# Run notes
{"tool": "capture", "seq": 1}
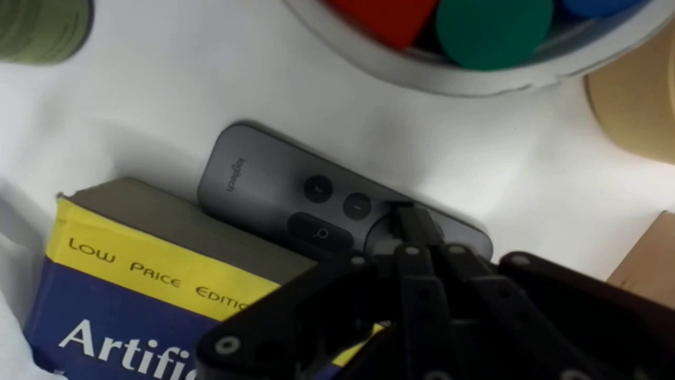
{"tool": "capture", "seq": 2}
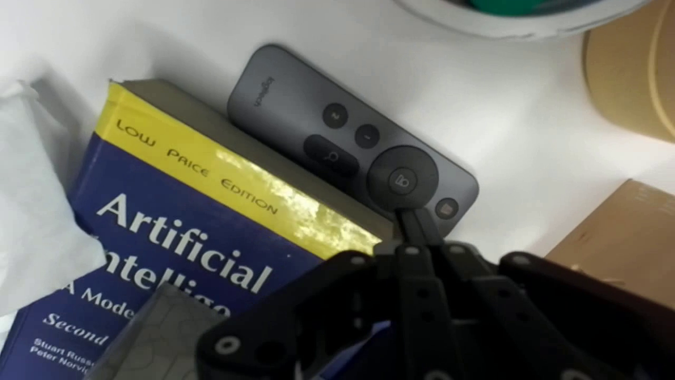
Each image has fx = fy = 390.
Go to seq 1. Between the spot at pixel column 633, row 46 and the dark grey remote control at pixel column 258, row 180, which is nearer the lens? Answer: The spot at pixel column 633, row 46.
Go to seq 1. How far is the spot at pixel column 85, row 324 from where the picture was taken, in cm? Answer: 14.9 centimeters.
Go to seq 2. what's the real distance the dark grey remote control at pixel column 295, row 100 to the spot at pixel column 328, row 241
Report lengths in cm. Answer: 7.3 centimeters.
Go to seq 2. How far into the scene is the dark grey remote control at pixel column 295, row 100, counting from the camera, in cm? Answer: 19.6 centimeters.
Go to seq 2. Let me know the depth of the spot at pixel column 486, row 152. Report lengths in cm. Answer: 21.1 centimeters.
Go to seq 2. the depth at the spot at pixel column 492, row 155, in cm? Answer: 21.1 centimeters.
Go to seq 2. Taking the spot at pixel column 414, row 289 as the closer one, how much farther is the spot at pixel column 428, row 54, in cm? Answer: 9.5 centimeters.
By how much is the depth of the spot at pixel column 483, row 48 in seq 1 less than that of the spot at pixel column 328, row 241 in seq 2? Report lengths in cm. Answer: 7.2 centimeters.
